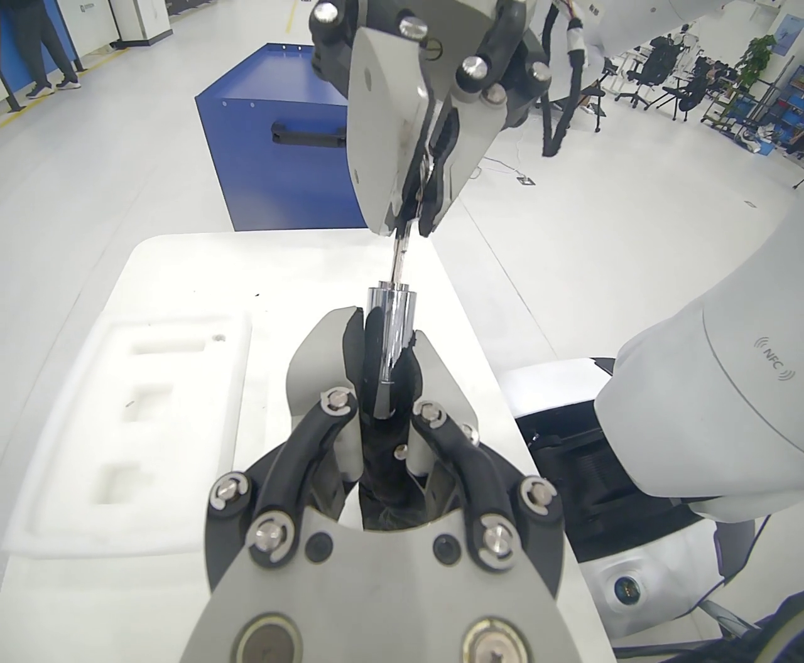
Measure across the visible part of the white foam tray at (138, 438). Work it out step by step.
Physical size ≈ 29.4 cm
Edge pixels: (98, 556), (183, 318)
Apparent size = √((183 − 98)² + (556 − 318)²) = 253 px
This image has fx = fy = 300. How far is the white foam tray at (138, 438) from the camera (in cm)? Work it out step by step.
Distance from the camera = focal length × physical size / apparent size = 300 × 29.4 / 253 = 34.9 cm
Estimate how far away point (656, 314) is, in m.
1.538
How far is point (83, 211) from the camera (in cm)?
155.4
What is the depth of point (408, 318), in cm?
11.7
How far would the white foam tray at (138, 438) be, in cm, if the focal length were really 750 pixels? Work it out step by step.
Distance from the camera = focal length × physical size / apparent size = 750 × 29.4 / 253 = 87.2 cm
